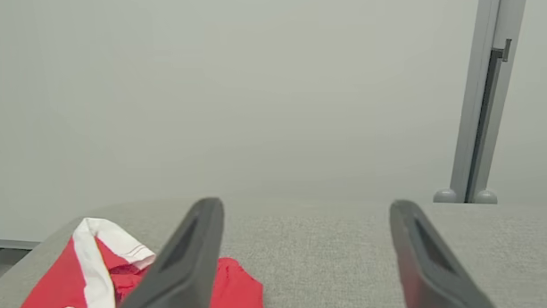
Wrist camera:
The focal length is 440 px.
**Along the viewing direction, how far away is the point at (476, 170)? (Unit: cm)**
74.7 centimetres

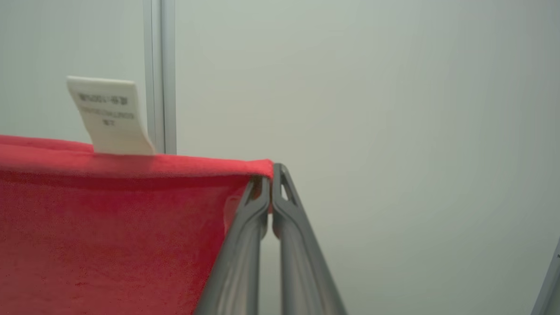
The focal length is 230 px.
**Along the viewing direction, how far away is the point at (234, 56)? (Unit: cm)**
50.6 centimetres

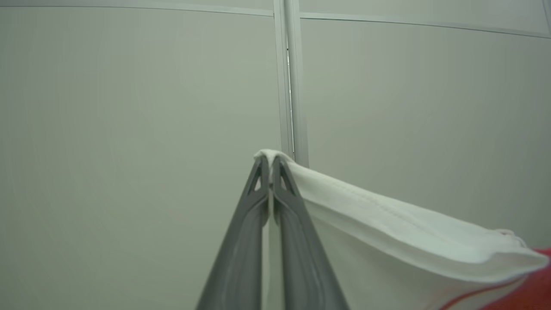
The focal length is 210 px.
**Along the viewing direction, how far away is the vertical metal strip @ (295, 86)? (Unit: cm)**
55.5 centimetres

